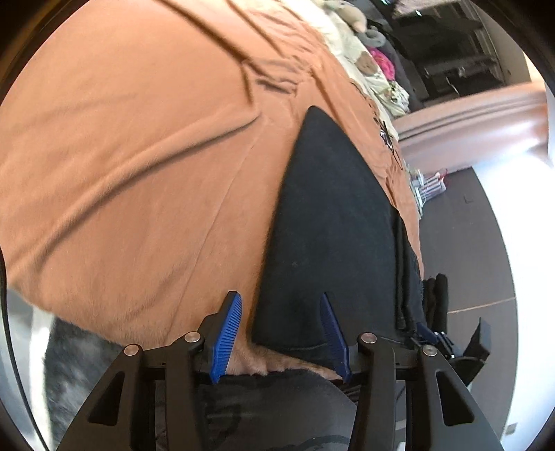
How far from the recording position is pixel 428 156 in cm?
135.7

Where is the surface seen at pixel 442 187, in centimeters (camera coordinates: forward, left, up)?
(143.2, -143.6, 45.8)

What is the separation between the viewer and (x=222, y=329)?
0.080m

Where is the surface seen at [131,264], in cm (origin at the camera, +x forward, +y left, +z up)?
(8.1, 6.8, -1.2)

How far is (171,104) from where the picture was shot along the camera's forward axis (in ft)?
0.359

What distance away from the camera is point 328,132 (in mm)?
240

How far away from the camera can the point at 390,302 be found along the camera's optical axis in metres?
0.260

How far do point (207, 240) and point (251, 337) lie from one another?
62 millimetres

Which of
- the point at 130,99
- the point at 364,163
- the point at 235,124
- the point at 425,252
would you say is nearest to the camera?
the point at 130,99

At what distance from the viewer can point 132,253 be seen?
0.271ft

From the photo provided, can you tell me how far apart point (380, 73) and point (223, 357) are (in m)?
1.783

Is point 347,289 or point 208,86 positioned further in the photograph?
point 347,289

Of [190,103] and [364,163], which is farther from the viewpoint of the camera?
[364,163]

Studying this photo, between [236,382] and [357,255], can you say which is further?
[357,255]

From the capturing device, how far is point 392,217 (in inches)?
13.44

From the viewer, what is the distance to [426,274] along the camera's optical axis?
1.334 metres

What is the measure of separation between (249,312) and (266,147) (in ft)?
0.440

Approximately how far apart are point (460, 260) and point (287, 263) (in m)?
1.701

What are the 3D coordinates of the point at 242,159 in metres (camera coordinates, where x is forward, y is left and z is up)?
(0.149, 0.027, 0.060)

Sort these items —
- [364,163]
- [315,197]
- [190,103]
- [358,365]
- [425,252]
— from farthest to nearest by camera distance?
[425,252]
[364,163]
[315,197]
[190,103]
[358,365]

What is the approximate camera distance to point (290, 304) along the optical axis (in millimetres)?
136
